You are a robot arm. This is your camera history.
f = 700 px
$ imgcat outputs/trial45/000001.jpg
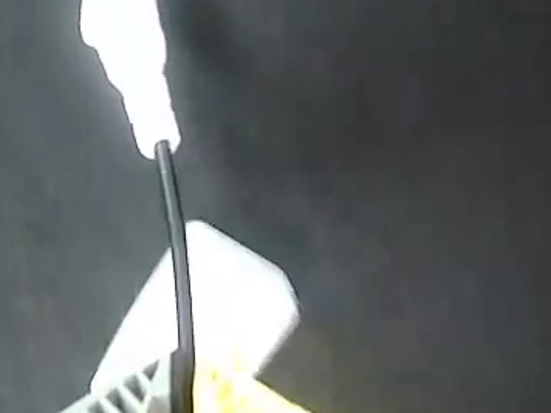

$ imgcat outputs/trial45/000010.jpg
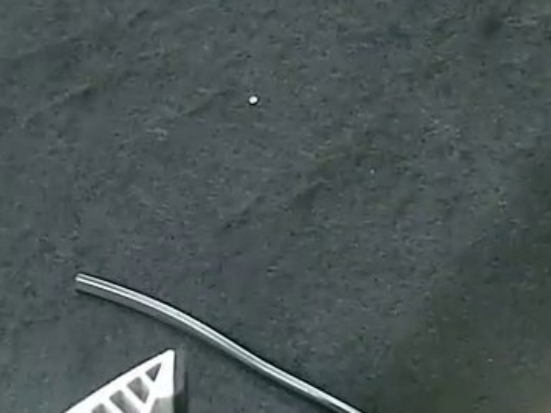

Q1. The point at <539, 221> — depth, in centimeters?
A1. 18 centimetres.

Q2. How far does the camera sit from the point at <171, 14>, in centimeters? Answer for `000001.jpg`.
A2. 17 centimetres.

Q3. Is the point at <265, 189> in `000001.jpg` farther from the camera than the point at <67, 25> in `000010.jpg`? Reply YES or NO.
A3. NO.

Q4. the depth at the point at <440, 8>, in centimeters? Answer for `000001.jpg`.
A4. 17 centimetres.

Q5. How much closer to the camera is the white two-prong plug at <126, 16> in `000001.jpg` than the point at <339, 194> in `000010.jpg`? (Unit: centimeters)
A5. 5 centimetres.

